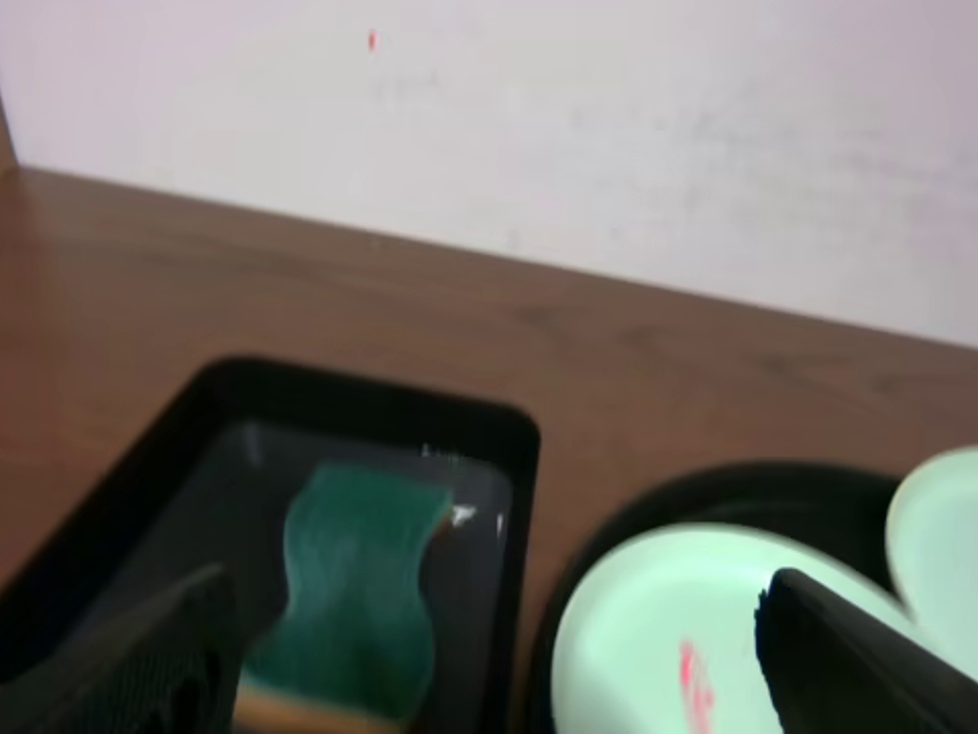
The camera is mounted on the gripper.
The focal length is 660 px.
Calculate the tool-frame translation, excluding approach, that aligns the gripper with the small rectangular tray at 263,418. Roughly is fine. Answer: To line the gripper up with the small rectangular tray at 263,418 in its own frame, it should move 138 mm left and 123 mm down.
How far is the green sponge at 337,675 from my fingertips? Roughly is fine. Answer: Measured at the fingertips, my distance to the green sponge at 337,675 is 175 mm.
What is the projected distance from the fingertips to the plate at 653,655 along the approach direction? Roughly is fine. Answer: Looking down the gripper's axis, the fingertips are behind the plate at 653,655 by 135 mm.
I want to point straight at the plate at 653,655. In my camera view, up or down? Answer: Going by the hand-eye camera, the hand must shift toward the plate at 653,655 down.
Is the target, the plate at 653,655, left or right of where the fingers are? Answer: The lateral correction needed for the plate at 653,655 is to the right.
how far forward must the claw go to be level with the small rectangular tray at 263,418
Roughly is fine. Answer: The approach depth from the fingertips to the small rectangular tray at 263,418 is about 260 mm.
